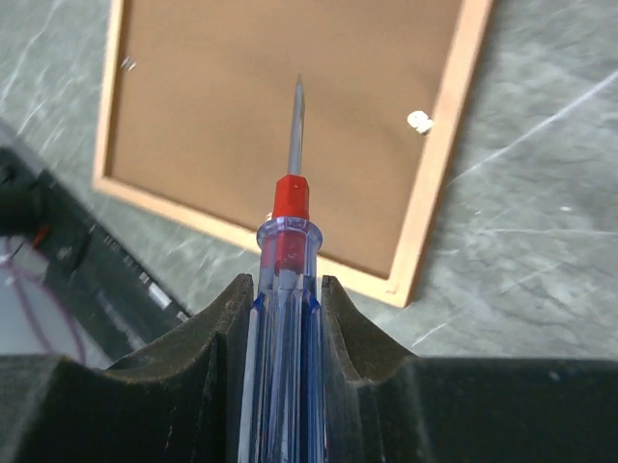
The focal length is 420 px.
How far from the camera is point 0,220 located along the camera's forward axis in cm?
44.5

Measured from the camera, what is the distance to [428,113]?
0.268m

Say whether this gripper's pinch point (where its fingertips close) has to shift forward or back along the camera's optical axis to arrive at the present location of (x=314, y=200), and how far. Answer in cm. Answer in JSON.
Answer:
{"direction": "forward", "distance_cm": 16.3}

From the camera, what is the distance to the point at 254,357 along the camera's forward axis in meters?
0.119

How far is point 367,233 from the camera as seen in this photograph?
0.294 m

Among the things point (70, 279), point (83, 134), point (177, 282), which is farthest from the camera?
point (70, 279)

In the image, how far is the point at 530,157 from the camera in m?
0.251

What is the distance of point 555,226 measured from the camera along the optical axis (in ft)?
0.815

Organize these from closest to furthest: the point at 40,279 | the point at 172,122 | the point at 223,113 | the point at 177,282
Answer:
the point at 223,113 < the point at 172,122 < the point at 177,282 < the point at 40,279

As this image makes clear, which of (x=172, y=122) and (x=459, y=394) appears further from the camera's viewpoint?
(x=172, y=122)

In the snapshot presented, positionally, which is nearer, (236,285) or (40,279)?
(236,285)

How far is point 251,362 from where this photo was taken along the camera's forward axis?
0.389 feet

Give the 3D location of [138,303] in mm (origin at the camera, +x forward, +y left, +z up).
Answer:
(433, 178, -75)

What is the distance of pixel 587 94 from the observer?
9.24 inches

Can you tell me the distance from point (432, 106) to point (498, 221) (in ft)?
0.274

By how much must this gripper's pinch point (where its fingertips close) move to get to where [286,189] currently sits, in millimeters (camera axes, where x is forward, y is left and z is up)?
(11, 1, 34)

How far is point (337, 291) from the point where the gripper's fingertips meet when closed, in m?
0.032

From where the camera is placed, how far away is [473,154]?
0.873 feet

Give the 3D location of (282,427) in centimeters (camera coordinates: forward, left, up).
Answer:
(10.5, 0.7, -4.9)

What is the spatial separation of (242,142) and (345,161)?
0.302 ft

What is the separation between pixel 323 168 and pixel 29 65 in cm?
42.1

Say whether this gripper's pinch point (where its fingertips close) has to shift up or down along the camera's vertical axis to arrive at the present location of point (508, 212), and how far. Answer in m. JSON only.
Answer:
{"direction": "up", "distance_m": 0.030}

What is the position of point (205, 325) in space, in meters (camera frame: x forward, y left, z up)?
(0.095, 0.024, -0.021)

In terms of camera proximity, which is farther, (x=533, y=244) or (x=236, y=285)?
(x=533, y=244)

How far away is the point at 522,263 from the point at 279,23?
240mm

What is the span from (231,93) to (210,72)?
0.029 metres

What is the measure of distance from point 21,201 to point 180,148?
0.236 m
